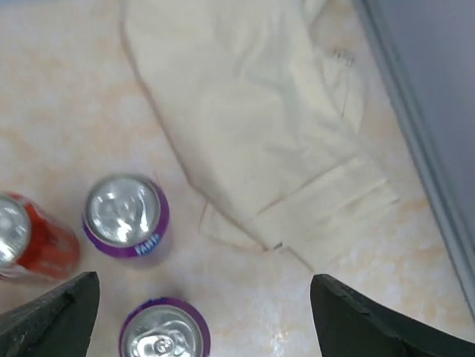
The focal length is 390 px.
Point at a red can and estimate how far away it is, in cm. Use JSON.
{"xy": [4, 237], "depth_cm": 26.5}
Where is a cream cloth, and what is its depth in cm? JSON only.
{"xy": [266, 117], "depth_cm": 37.3}
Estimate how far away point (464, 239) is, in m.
0.412
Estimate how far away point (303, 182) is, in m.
0.367
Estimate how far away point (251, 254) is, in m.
0.389
